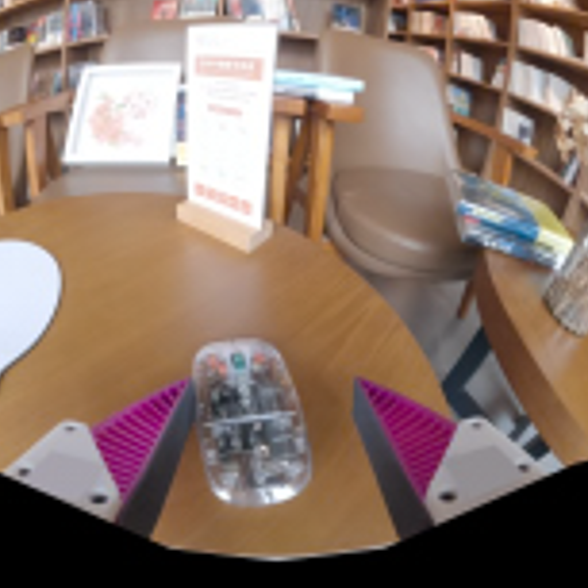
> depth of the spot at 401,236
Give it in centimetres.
61.3 centimetres
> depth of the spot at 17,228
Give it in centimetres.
31.2 centimetres
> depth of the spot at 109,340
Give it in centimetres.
23.0 centimetres
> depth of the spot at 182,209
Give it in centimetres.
35.9 centimetres
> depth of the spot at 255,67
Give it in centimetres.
23.6 centimetres
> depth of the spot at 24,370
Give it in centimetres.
18.7 centimetres
